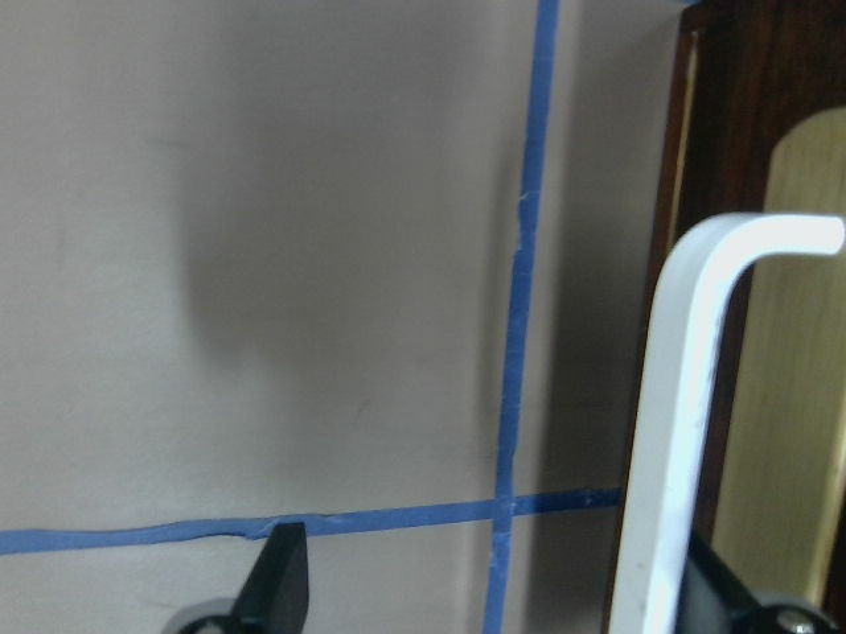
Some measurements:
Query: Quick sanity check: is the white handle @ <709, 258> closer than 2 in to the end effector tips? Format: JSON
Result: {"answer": false}
